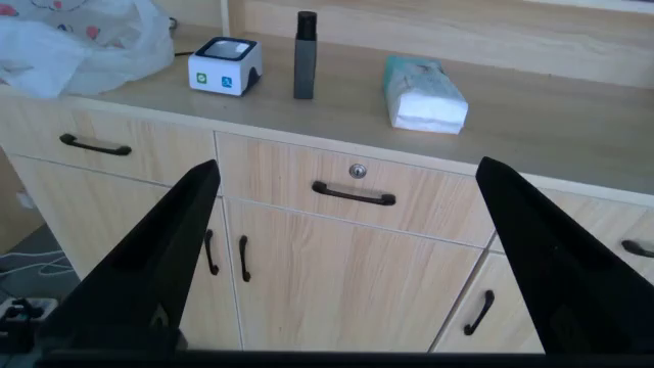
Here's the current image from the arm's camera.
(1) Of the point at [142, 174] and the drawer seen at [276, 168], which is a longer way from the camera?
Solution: point at [142, 174]
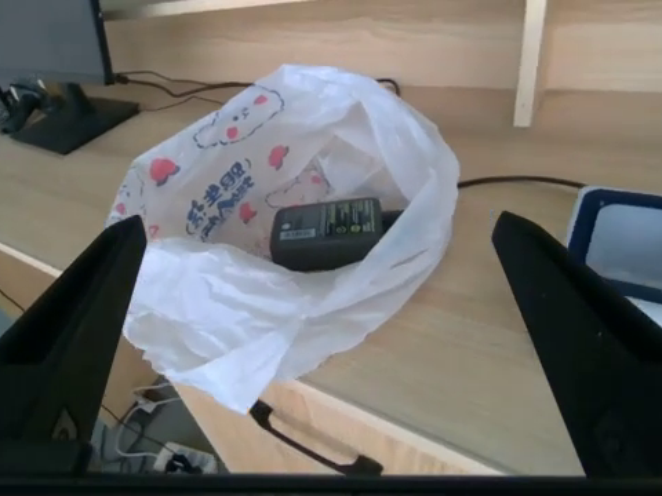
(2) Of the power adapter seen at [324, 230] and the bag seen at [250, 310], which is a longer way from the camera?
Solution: power adapter
